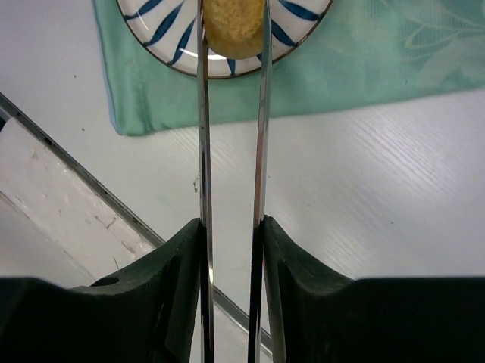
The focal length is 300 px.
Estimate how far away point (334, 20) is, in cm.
23.6
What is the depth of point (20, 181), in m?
0.344
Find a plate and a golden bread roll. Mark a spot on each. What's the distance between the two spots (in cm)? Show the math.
Plate: at (162, 24), depth ~ 26.4 cm
Golden bread roll: at (233, 22), depth ~ 16.5 cm
Difference in the image plane ~ 8.4 cm
Depth difference = 26.4 - 16.5 = 9.9 cm
Distance = sqrt(difference in the image plane**2 + depth difference**2) = sqrt(8.4**2 + 9.9**2) = 13.0 cm
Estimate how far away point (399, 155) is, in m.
0.251
